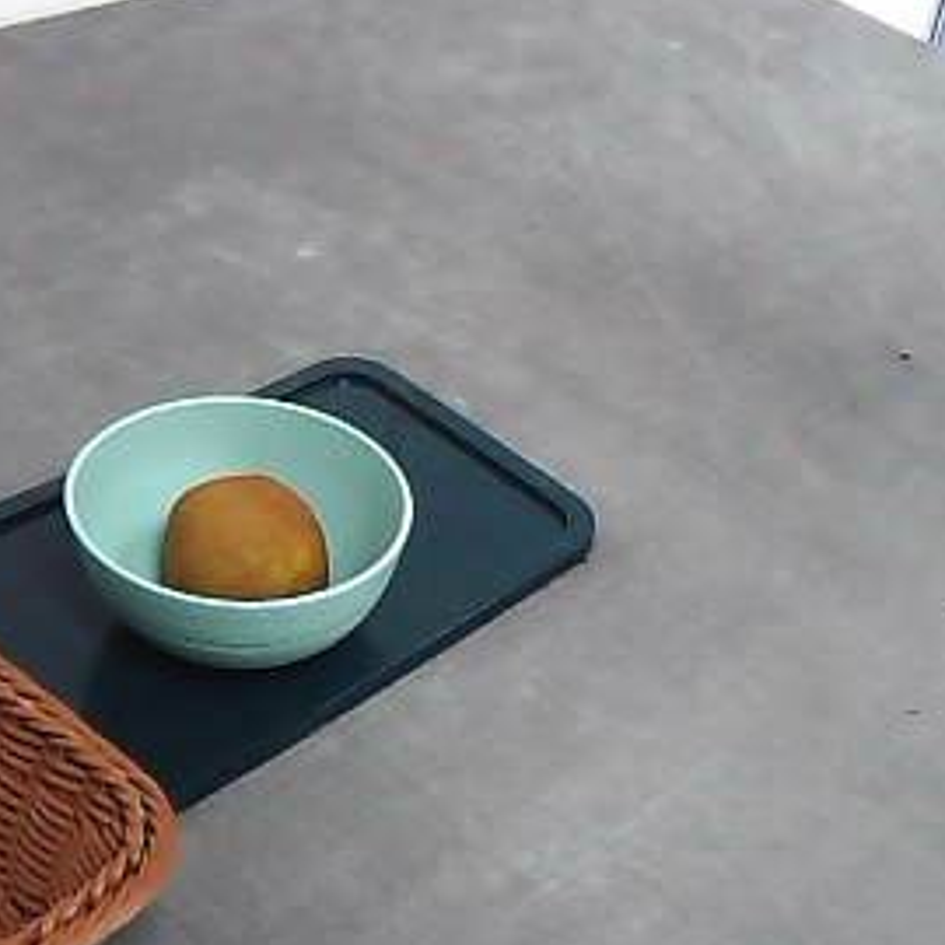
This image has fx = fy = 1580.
depth to the tabletop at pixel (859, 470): 748 millimeters
greater camera distance (the golden fruit, the dark tray): the dark tray
the golden fruit measured width: 56 millimeters
dist the dark tray at pixel (474, 526) to the tabletop: 195 millimeters
